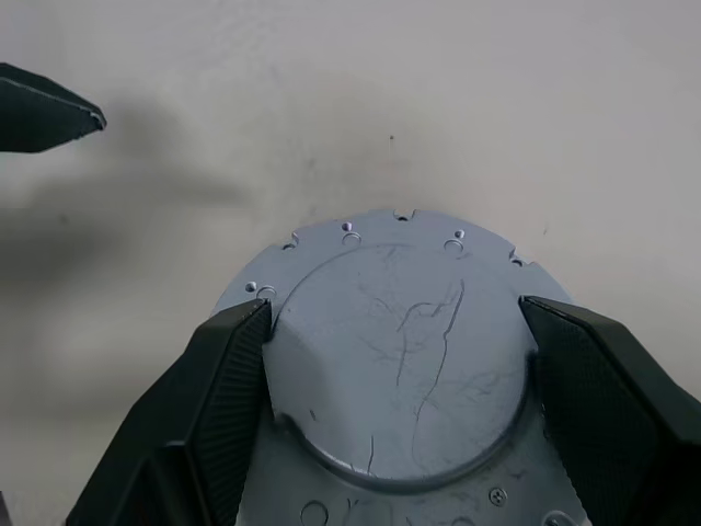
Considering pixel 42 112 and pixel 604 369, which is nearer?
pixel 604 369

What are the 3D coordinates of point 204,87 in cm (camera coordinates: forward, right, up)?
(20.0, -6.7, 8.2)

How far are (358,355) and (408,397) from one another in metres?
0.013

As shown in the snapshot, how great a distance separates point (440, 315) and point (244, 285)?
4.8 centimetres

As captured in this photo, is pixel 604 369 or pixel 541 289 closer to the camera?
pixel 604 369

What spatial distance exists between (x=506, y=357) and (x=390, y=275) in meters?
0.031

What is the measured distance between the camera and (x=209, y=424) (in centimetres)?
6.2

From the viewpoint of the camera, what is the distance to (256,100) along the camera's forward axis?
0.193 metres

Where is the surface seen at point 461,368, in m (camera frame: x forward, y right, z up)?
(0.089, 0.024, -0.022)

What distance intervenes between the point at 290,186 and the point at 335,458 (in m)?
0.110

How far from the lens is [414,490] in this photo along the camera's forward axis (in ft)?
0.256

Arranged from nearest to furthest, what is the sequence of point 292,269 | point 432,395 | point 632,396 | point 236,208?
point 632,396 < point 432,395 < point 292,269 < point 236,208

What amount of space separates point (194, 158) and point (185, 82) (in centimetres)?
5.1

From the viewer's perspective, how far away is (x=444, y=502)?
7.7cm

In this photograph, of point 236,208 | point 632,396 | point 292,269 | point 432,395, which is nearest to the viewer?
point 632,396

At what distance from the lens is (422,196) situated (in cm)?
16.1

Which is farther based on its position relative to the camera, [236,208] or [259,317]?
[236,208]

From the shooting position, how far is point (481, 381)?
0.088 metres

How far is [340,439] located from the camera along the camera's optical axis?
0.268ft

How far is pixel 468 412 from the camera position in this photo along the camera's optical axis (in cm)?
8.4

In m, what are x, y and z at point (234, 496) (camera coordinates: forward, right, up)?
(0.073, -0.019, -0.040)

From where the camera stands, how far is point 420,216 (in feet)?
0.387

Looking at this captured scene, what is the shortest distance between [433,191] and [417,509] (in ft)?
0.369
